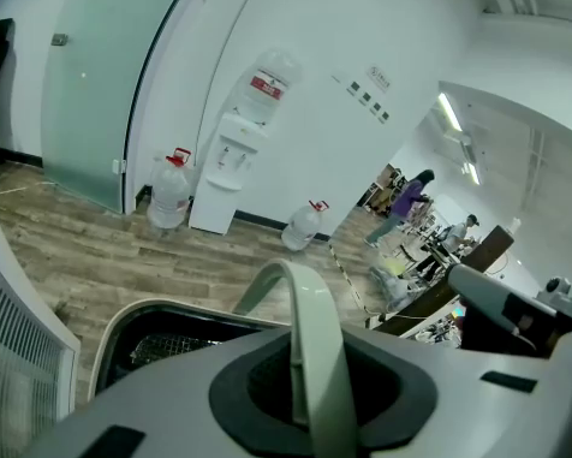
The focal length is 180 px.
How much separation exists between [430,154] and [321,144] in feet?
13.399

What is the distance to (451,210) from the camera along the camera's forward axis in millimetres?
3737

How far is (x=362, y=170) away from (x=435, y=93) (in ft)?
3.342

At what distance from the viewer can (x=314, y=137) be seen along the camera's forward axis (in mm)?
1295

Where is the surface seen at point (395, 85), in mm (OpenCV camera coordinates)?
(800, -1149, 1053)

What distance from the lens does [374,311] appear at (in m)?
1.508

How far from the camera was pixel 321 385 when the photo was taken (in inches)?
2.39

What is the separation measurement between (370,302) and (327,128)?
164.2cm

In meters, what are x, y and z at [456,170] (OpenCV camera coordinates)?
(4.652, -1.779, 3.633)

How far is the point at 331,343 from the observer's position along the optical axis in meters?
0.075

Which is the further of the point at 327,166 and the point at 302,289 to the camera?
the point at 327,166

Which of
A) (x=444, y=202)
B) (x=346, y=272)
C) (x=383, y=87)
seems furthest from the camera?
(x=444, y=202)

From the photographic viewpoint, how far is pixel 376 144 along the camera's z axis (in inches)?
54.57

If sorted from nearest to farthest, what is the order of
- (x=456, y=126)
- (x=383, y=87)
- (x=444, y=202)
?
1. (x=383, y=87)
2. (x=456, y=126)
3. (x=444, y=202)

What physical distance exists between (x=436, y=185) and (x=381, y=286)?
4.292m

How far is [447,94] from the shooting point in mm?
1747

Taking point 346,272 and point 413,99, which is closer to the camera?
point 413,99

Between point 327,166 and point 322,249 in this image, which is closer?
point 327,166

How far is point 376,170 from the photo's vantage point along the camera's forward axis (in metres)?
1.559

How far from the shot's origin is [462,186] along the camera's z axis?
349.7 centimetres

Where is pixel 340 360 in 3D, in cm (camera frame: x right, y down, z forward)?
(2.4, 6.2, 7.0)

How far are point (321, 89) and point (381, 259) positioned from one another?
6.093ft

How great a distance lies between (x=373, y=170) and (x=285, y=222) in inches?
39.17
